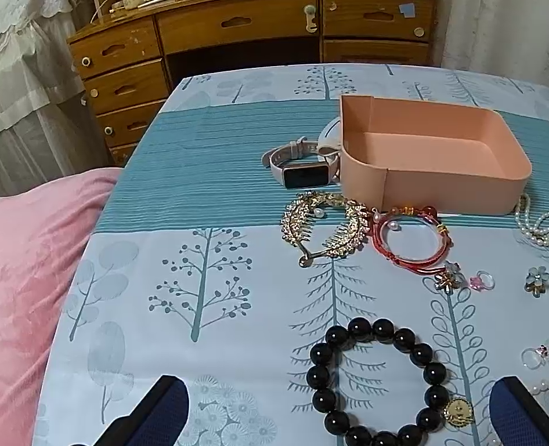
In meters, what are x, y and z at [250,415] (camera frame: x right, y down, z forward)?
(-0.018, 0.116, 0.196)

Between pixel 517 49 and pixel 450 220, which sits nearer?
pixel 450 220

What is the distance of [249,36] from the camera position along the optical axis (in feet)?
3.236

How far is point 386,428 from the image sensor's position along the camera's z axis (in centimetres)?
17.6

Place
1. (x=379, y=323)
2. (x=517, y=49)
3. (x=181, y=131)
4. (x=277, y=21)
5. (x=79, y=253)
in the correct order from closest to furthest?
(x=379, y=323)
(x=181, y=131)
(x=79, y=253)
(x=517, y=49)
(x=277, y=21)

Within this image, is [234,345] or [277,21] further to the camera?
[277,21]

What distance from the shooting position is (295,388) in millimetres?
204

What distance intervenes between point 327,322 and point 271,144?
22.3 centimetres

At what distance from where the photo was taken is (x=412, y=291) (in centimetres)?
23.9

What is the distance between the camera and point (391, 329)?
21.1 cm

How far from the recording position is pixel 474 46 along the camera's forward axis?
66.6 centimetres

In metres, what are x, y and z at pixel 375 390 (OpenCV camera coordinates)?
(0.060, 0.102, 0.194)

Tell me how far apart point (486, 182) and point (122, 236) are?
0.327 m

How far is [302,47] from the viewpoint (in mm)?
1006

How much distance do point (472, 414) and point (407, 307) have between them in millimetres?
88

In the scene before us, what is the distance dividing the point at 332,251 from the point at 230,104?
294 millimetres

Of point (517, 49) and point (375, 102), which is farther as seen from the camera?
point (517, 49)

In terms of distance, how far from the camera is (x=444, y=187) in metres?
0.265

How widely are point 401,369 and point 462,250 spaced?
11.7 centimetres

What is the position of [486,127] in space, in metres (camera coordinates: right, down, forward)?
(0.229, -0.116, 0.339)

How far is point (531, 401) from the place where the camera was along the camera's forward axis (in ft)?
0.232

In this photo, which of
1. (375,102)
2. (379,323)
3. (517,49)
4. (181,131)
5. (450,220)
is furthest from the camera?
(517,49)

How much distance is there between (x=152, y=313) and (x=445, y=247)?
233 millimetres
